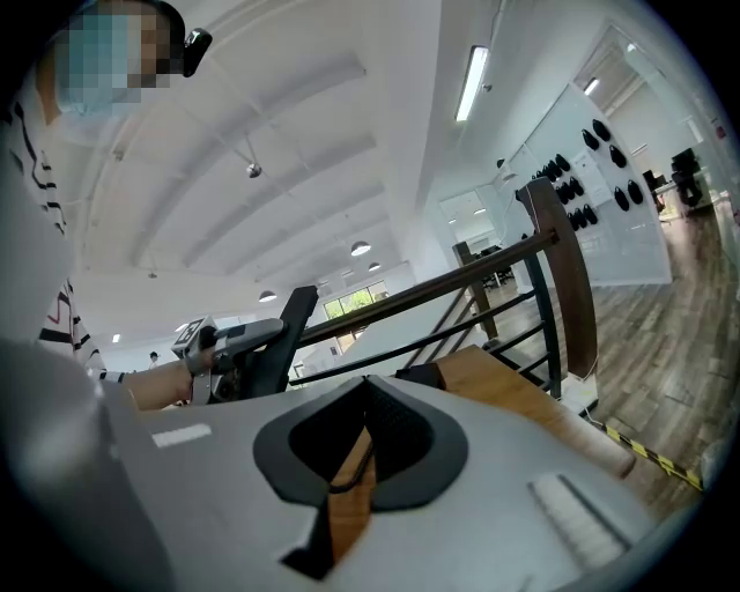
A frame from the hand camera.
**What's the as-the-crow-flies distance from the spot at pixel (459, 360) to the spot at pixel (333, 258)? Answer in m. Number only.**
6.35

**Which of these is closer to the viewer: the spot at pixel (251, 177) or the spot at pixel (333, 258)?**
spot at pixel (251, 177)

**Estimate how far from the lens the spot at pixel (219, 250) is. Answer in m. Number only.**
4.07

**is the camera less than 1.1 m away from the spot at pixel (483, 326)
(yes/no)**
No

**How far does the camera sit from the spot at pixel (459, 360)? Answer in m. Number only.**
0.59

